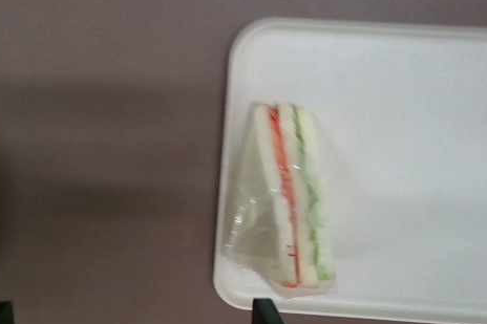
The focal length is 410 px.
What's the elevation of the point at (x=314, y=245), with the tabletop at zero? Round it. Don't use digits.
Eight centimetres
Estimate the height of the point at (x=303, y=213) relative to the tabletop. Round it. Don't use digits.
Seven centimetres
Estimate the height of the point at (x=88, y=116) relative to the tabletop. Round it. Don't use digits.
Zero centimetres
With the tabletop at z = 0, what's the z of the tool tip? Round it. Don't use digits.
Twenty-one centimetres
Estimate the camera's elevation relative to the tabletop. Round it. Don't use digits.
Thirty-five centimetres
